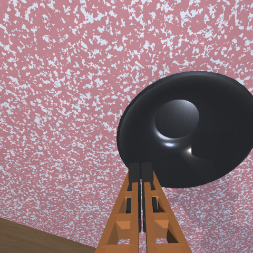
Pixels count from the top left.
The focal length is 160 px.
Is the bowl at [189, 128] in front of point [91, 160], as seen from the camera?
Yes.
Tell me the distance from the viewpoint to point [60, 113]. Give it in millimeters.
220 millimeters.
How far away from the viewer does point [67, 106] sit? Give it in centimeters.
21.4 centimeters.
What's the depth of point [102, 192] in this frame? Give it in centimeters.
30.0 centimeters.
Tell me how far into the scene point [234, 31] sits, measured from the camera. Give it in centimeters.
15.4 centimeters.
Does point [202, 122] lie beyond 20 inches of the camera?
No.
